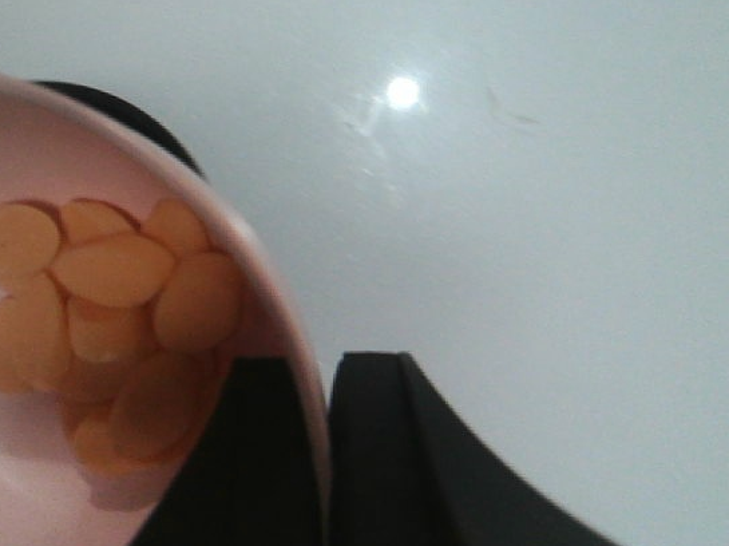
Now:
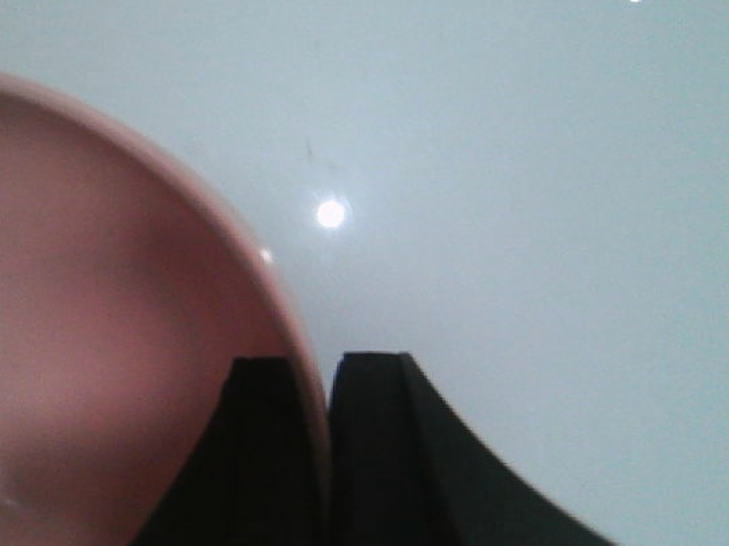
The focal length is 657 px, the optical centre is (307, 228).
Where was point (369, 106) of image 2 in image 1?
[592, 55]
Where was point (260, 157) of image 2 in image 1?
[455, 121]
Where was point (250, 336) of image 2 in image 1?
moved
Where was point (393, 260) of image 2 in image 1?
[628, 262]
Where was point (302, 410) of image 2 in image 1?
on the gripper
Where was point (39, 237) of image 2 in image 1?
hidden
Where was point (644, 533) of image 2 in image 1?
out of view
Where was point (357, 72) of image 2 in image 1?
[575, 9]
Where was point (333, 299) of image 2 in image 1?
[553, 308]
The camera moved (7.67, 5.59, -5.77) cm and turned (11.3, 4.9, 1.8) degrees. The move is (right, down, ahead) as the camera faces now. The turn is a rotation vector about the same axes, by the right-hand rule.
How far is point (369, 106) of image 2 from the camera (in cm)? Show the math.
In image 1: (592, 55)
Lens distortion: small
Without the rotation = (592, 55) rotated by (-11.3, -4.9, -1.8) degrees = (516, 184)
Parallax in x = 516 - 369 = 147 px
Pixels from centre = 516 - 307 = 209 px
Depth = (focal length * move right - pixels from centre * move ahead) / parallax = (657 * 7.67 - 209 * (-5.77)) / 147 = (5039.19 - (-1205.93)) / 147 = 6245.12 / 147 = 42.5 cm
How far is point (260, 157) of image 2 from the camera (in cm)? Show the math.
In image 1: (455, 121)
Lens distortion: small
Without the rotation = (455, 121) rotated by (-11.3, -4.9, -1.8) degrees = (394, 249)
Parallax in x = 394 - 260 = 134 px
Pixels from centre = 394 - 307 = 87 px
Depth = (focal length * move right - pixels from centre * move ahead) / parallax = (657 * 7.67 - 87 * (-5.77)) / 134 = (5039.19 - (-501.99)) / 134 = 5541.18 / 134 = 41.4 cm
